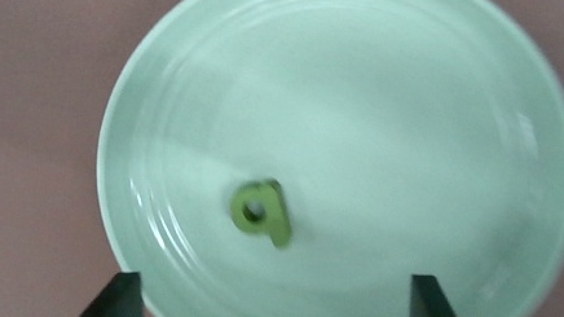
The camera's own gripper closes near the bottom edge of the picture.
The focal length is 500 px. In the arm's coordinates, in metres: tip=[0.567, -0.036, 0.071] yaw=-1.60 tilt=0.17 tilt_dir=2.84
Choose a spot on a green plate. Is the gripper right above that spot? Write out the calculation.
Green plate: at (356, 79)
Going straight down, the gripper lands at: (291, 213)
Offset right in the image: about 0.030 m
Offset up in the image: about 0.062 m
Image right, in the arm's axes = (cos(yaw), sin(yaw)) = (cos(-1.60), sin(-1.60)) = (-0.029, -1.000)
Image up, in the arm's axes = (-sin(yaw), cos(yaw)) = (1.000, -0.029)
Move = offset right * image right + offset up * image up = 0.030 * (-0.029, -1.000) + 0.062 * (1.000, -0.029) = (0.061, -0.032) m
Goal = tip + move = (0.567, -0.036) + (0.061, -0.032) = (0.628, -0.068) m
Length of the move = sqrt(0.061^2 + (-0.032)^2) = 0.069 m
Lined up (within 0.02 m)? 0.069 >= 0.02, so no
